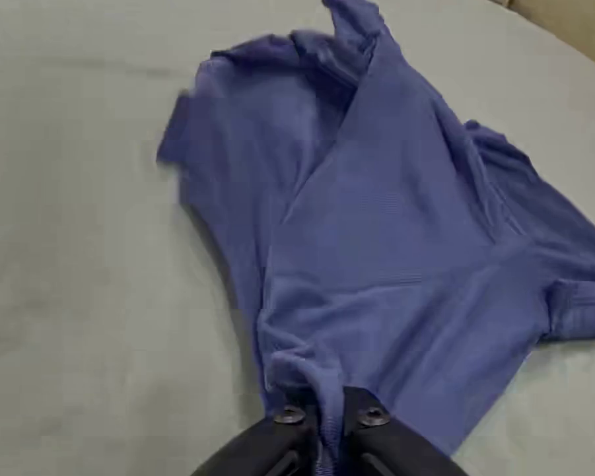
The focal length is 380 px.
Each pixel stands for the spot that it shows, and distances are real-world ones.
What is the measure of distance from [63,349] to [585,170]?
56.1 centimetres

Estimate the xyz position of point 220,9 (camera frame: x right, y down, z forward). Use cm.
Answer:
(-9.2, -25.3, 36.5)

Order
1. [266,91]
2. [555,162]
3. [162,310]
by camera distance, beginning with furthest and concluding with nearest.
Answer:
[555,162], [266,91], [162,310]

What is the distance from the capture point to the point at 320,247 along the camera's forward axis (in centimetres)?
18.3

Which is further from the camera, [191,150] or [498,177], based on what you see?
[498,177]

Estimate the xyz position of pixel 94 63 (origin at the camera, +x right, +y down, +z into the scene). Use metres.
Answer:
(-0.176, -0.145, 0.269)

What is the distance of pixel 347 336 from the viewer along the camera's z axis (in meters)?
0.158

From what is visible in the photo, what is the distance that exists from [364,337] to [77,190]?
0.183m

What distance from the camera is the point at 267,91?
0.829ft

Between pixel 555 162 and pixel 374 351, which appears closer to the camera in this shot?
pixel 374 351

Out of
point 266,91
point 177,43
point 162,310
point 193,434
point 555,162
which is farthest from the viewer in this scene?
point 555,162

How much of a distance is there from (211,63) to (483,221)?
228 mm

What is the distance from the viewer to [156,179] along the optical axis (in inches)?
8.74

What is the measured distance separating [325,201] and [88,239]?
0.134 metres

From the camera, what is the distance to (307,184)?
20.2 cm

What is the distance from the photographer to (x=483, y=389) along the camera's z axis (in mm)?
166

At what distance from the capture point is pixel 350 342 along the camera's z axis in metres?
0.157

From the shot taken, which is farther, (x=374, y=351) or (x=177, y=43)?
(x=177, y=43)

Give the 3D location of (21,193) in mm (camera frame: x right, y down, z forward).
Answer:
(-170, -25, 192)

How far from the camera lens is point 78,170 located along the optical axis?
0.211m

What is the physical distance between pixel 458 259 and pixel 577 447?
0.159 meters

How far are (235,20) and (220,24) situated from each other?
0.071ft

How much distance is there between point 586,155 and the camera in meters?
0.417
